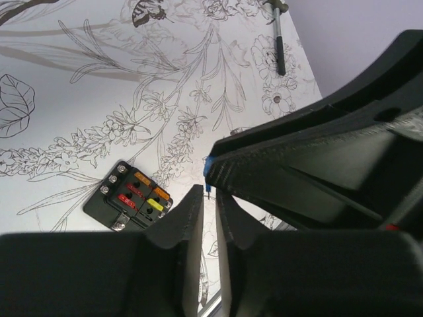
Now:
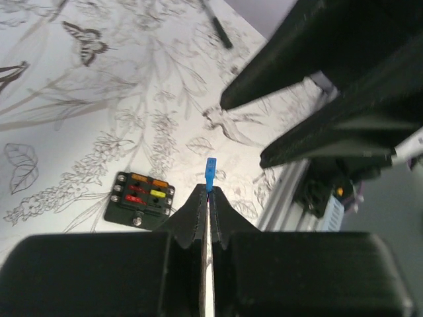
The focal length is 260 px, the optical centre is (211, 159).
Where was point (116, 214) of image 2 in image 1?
[99, 209]
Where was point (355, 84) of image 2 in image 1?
moved
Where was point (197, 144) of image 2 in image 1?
hidden
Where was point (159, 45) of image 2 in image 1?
[217, 39]
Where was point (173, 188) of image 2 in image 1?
[171, 202]
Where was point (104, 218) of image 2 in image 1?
[83, 209]
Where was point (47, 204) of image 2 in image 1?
[24, 167]
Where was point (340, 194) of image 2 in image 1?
hidden
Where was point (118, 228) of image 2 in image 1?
[94, 225]
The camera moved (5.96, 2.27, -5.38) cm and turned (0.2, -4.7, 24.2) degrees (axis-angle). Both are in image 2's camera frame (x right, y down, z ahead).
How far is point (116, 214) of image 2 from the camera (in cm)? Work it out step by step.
Same point in image 1: (99, 209)
Lens distortion: small
With the camera's turn undone = (99, 209) rotated by (-0.2, 4.7, -24.2) degrees = (152, 245)
Parallax in x = 152 - 116 = 36 px
Pixels from centre = 152 - 211 = -59 px
Depth = (focal length × move right - pixels from centre × move ahead) / parallax = (260 × 5.96 - (-59) × (-5.38)) / 36 = (1549.6 - 317.42) / 36 = 1232.18 / 36 = 34.2 cm
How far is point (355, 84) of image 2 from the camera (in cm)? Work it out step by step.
Same point in image 1: it moved, so can't triangulate
Estimated depth ≈ 10.8 cm
